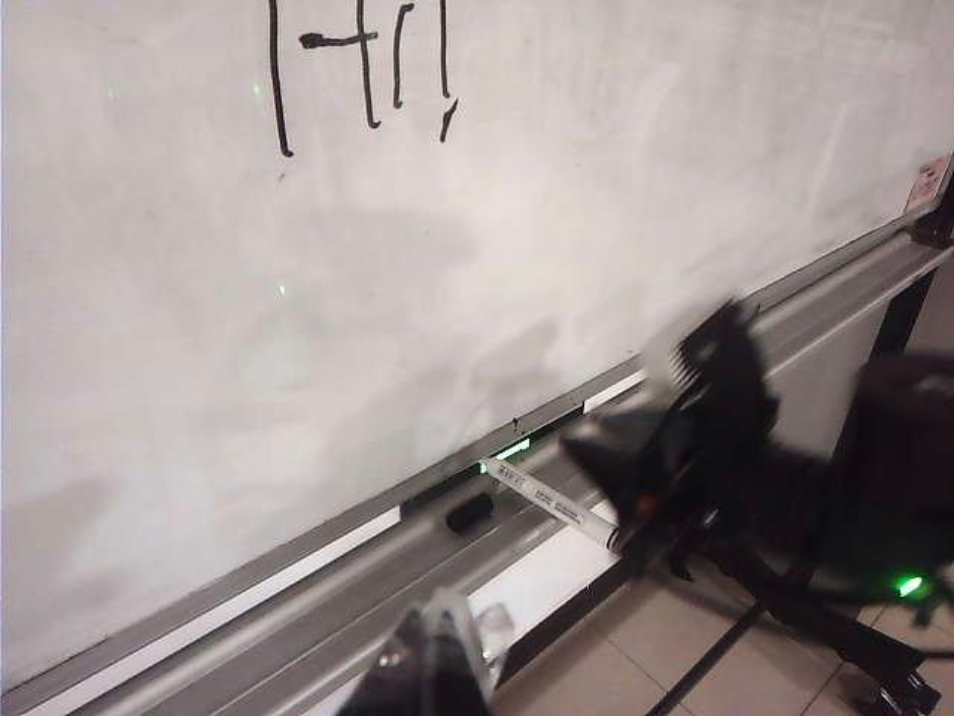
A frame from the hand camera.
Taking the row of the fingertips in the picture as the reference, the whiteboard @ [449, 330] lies above it.
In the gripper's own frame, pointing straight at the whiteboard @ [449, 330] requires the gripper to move down.
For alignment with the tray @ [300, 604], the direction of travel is left.
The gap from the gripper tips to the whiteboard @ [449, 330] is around 31.8 cm.
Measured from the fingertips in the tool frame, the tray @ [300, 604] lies 10.7 cm left, 24.8 cm down and 22.1 cm forward.
